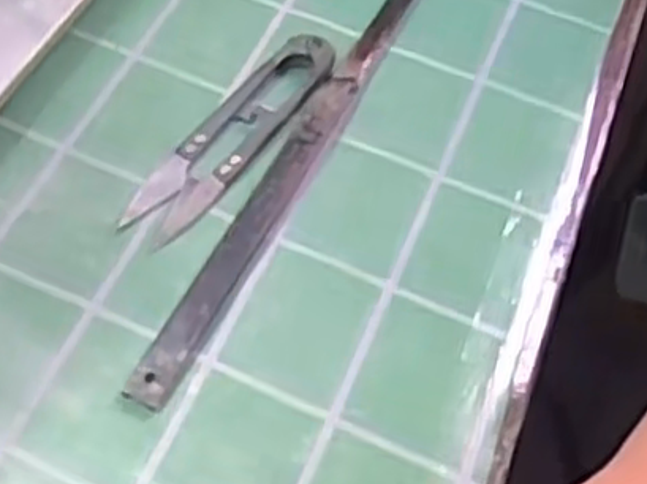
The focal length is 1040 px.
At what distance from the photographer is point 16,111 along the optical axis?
1.126 ft

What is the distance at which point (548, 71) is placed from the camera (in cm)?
38.5

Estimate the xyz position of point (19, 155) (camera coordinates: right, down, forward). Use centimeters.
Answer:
(-10.0, -2.8, 33.4)

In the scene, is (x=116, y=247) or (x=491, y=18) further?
(x=491, y=18)

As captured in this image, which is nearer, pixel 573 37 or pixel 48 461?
pixel 48 461

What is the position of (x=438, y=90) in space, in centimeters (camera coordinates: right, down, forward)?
(4.1, -5.4, 37.1)

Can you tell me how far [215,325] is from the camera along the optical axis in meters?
0.31

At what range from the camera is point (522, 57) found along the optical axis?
15.21 inches

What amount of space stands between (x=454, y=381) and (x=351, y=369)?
1.19 inches

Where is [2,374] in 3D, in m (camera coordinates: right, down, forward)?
(-0.090, 0.037, 0.289)

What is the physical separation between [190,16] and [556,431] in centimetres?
20.4

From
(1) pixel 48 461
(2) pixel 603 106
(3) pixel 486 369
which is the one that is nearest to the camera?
(1) pixel 48 461

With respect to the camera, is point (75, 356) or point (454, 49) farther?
point (454, 49)

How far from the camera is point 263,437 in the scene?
0.959ft

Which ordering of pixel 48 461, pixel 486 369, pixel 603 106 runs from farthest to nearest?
pixel 603 106 > pixel 486 369 > pixel 48 461

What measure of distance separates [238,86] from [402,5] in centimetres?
7.5

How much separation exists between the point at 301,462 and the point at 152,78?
0.15 m

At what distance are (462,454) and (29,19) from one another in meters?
0.19

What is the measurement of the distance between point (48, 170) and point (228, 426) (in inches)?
4.16

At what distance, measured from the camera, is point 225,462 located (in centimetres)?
28.7

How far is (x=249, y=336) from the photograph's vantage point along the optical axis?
31.0cm

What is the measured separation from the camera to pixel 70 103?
0.35m

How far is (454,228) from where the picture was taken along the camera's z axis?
0.34 metres
